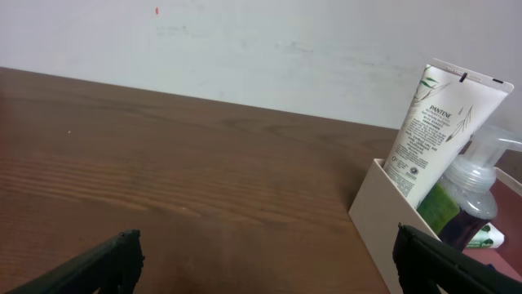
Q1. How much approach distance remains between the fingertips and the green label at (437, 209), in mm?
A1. about 150 millimetres

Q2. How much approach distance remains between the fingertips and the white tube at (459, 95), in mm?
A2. about 164 millimetres

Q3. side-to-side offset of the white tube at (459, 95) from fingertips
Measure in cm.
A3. right 18 centimetres

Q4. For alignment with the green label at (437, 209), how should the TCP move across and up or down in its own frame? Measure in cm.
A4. right 19 centimetres and down 11 centimetres

